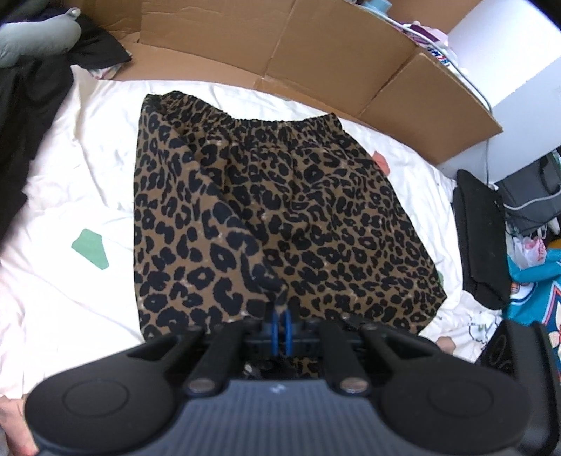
further back: the white bed sheet at 70,175 or the spot at 146,388:
the white bed sheet at 70,175
viewer distance to the leopard-print skirt at 267,210:
287 mm
Euclidean distance the white bed sheet at 70,175 to the leopard-print skirt at 267,210:
254 mm
farther one between the spot at 121,167 and the spot at 212,362:
the spot at 121,167
range the spot at 463,348 to the spot at 429,152:
425 mm
the spot at 254,121 z distance from camera:
333 mm
the spot at 429,152 depth (from camera):
493 mm
the spot at 463,348 observed depth:
372 mm
